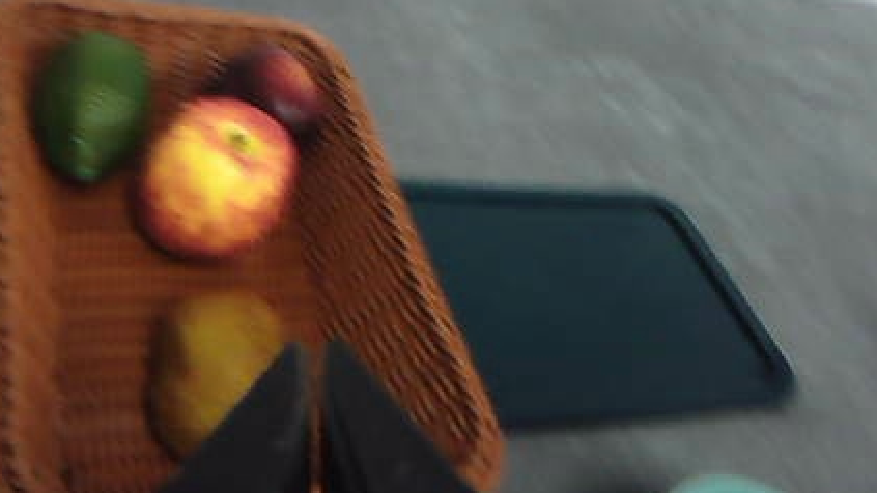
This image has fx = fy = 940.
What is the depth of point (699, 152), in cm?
72.2
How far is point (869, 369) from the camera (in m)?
0.60
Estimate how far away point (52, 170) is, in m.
0.45
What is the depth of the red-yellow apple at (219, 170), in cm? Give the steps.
Actual size ~ 7.5 cm
Opposite edges: (190, 255), (244, 103)
Size in the image = sqrt((244 - 190)**2 + (255 - 103)**2) = 161 px
Distance from the camera = focal length * actual size / size in the image = 940 * 7.5 / 161 = 43.8 cm
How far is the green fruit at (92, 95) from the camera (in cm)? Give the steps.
Actual size ~ 7.5 cm
Opposite edges: (92, 32), (92, 181)
Size in the image = 181 - 32 = 149 px
Distance from the camera = focal length * actual size / size in the image = 940 * 7.5 / 149 = 47.3 cm
